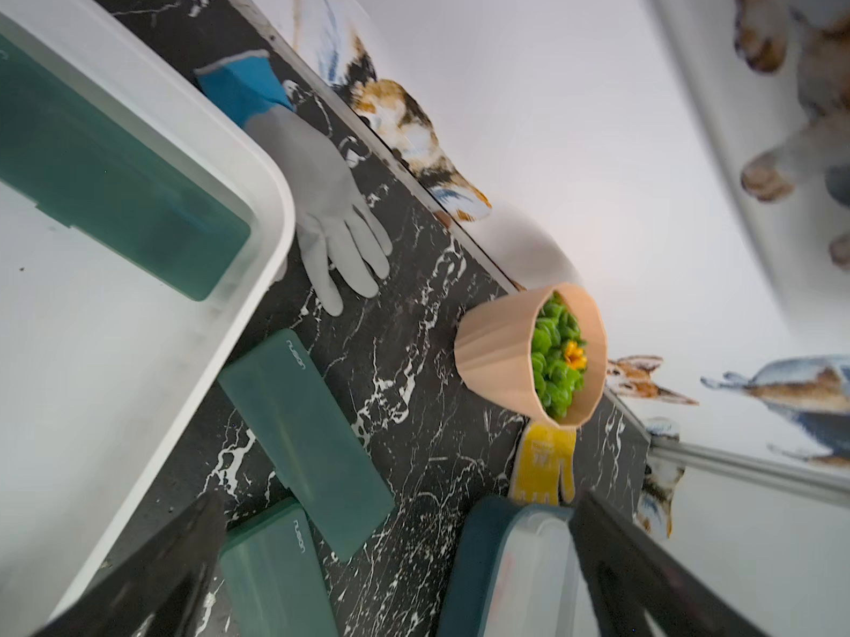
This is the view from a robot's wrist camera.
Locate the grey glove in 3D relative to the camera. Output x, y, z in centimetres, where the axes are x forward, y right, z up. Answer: (33.1, -5.7, 6.6)
